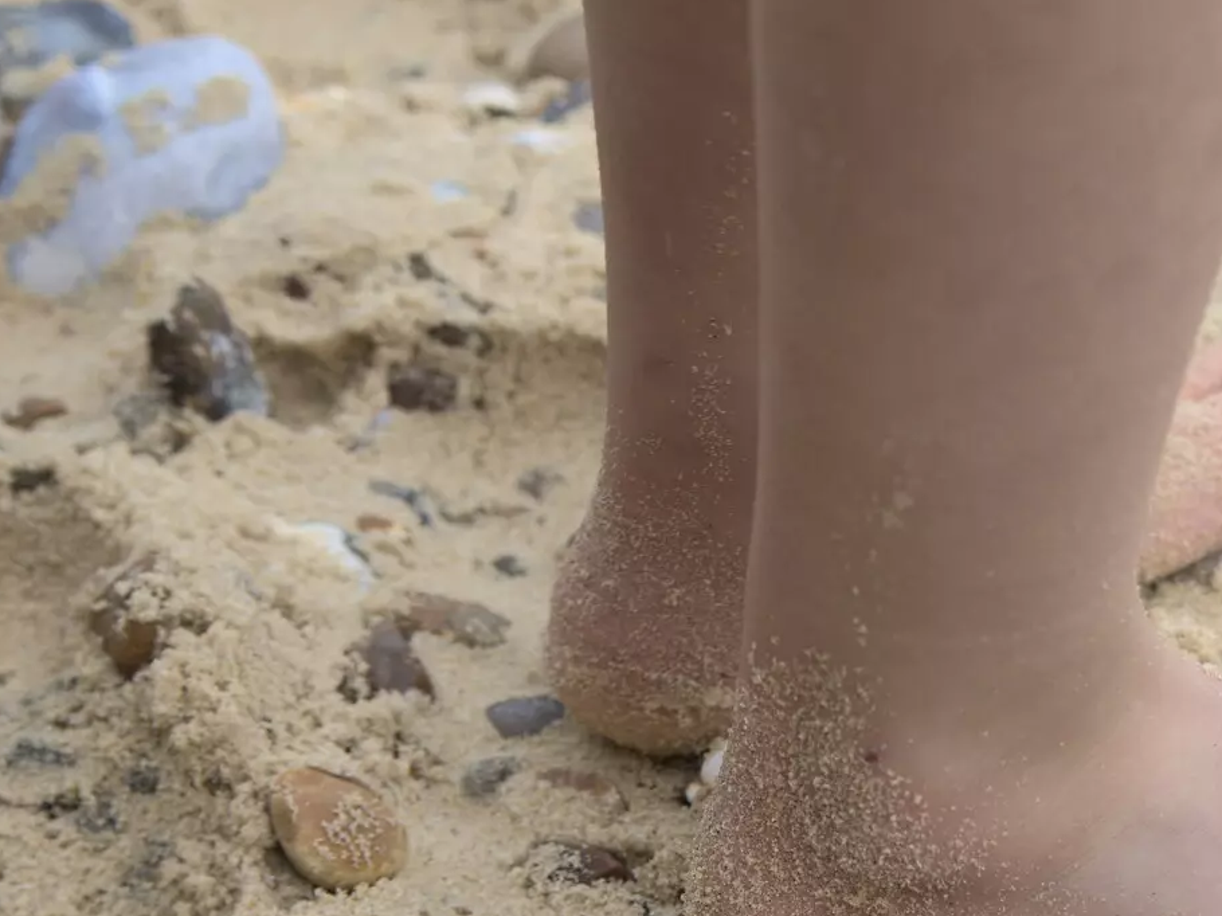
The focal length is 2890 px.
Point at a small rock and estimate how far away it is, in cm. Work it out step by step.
Position in the image: (144, 151)
Endpoints: (10, 250), (263, 69)
Apparent span = √((263 − 10)² + (250 − 69)²) = 311 px
True span ≈ 7.2 cm
Depth = focal length × true span ÷ apparent span = 2890 × 7.2 ÷ 311 = 66.9 cm
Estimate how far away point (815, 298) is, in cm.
39.2
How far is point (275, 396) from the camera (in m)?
0.61
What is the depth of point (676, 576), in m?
0.51
